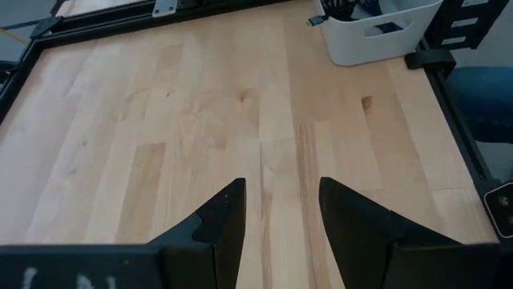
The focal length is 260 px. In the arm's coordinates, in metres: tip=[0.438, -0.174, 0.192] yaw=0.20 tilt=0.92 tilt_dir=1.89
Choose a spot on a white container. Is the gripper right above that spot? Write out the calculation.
White container: pixel (355, 48)
Where the gripper would land: (298, 263)
Error right in the image ≈ 0.099 m
Error up in the image ≈ 0.258 m
Image right, in the arm's axes = (cos(yaw), sin(yaw)) = (cos(0.20), sin(0.20)) = (0.980, 0.199)
Image up, in the arm's axes = (-sin(yaw), cos(yaw)) = (-0.199, 0.980)
Move = error right × image right + error up × image up = 0.099 × (0.980, 0.199) + 0.258 × (-0.199, 0.980) = (0.046, 0.273) m
Goal = tip + move = (0.438, -0.174) + (0.046, 0.273) = (0.484, 0.099) m
Length of the move = √(0.046² + 0.273²) = 0.277 m
Lined up (within 0.02 m)? 0.277 ≥ 0.02, so no
